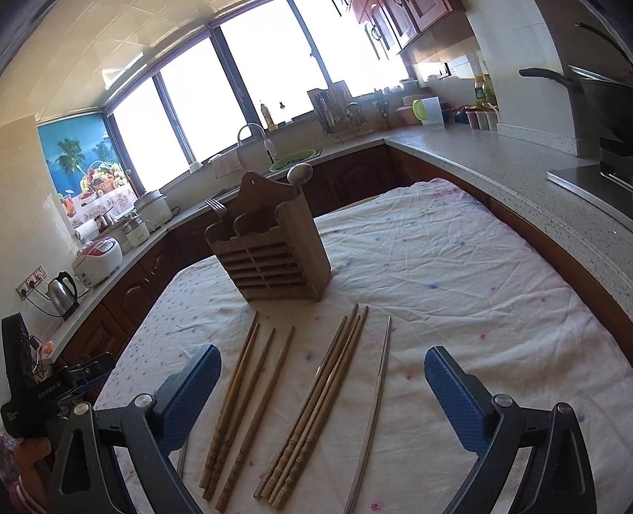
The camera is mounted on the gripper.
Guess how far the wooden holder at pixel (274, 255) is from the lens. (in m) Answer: 0.33 m
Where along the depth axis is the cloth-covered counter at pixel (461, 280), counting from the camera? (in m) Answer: 0.27 m
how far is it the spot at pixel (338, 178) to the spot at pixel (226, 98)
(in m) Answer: 1.32 m
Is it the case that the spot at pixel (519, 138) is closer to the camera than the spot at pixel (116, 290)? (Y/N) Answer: Y
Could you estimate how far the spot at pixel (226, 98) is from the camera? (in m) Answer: 1.73 m
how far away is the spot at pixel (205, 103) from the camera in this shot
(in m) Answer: 1.75 m
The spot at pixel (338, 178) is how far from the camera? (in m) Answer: 1.31 m
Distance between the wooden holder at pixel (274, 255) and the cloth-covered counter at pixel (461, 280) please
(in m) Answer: 0.24 m
